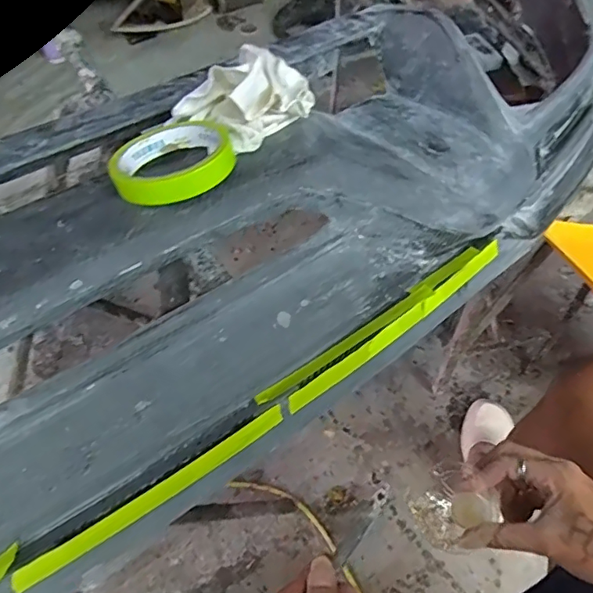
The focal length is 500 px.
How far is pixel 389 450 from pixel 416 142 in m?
0.767

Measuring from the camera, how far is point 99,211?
368 millimetres

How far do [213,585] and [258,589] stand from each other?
0.280ft

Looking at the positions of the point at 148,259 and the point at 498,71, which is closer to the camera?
the point at 148,259

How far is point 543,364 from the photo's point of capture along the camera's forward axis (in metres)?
1.199

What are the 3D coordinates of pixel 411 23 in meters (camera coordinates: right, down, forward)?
(0.125, -0.299, 0.552)

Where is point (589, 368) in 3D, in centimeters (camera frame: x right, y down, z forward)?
(33.9, 8.3, 58.5)

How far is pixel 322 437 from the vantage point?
3.642 feet

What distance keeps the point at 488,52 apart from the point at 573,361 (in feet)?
2.367

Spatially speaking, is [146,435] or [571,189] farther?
[571,189]

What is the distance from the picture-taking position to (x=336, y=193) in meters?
0.408

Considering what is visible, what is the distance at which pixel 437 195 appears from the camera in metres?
0.454

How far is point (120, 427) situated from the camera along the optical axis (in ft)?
1.174

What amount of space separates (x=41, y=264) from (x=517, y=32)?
102.1 centimetres

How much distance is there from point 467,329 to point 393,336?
586 mm

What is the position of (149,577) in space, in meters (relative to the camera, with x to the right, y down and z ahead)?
(-0.280, 0.538, 0.965)

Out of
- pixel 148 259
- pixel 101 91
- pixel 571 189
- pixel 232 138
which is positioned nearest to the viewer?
pixel 148 259

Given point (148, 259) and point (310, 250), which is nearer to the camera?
point (148, 259)

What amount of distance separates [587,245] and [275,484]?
2.401 ft

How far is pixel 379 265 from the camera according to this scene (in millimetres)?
453

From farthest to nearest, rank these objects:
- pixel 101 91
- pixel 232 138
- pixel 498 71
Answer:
pixel 498 71 → pixel 101 91 → pixel 232 138

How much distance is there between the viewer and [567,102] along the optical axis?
60.7 cm

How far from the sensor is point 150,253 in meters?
0.351
